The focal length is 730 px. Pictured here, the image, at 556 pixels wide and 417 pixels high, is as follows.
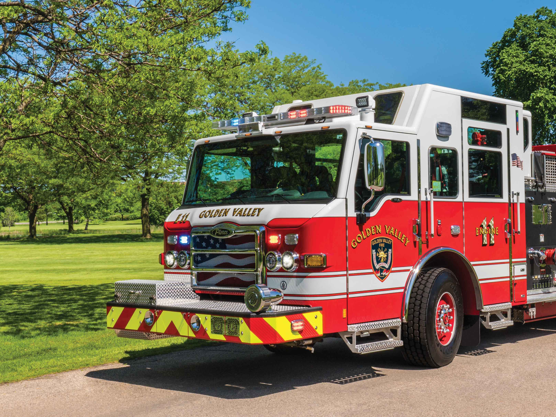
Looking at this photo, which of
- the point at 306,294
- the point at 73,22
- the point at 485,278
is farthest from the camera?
the point at 73,22

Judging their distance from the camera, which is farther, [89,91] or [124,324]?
[89,91]

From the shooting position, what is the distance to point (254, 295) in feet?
21.9

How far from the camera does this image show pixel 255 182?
25.7 ft

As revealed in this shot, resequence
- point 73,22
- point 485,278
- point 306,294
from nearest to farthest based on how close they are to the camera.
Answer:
point 306,294 < point 485,278 < point 73,22

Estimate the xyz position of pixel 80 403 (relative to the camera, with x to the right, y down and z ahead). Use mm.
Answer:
(-1824, 1806, 7006)

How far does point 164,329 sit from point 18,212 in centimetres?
6886

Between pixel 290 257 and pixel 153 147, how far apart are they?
8532 mm

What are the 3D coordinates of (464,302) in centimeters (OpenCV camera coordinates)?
(224, 113, 866)

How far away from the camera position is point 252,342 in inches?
261

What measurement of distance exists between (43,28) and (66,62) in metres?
0.72

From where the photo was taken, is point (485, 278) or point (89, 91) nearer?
point (485, 278)

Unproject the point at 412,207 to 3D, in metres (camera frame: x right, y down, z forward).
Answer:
(1.44, -0.01, 7.76)

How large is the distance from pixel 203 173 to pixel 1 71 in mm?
5594

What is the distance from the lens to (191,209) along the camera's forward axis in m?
8.09

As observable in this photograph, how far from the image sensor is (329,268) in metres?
6.96

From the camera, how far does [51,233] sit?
74.1m

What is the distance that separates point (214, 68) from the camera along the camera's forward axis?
45.4ft

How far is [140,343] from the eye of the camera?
10.7 m

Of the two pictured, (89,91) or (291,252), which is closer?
(291,252)

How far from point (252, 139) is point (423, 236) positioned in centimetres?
214

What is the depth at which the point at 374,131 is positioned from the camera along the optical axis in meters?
7.41

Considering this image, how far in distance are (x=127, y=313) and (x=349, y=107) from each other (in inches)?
124
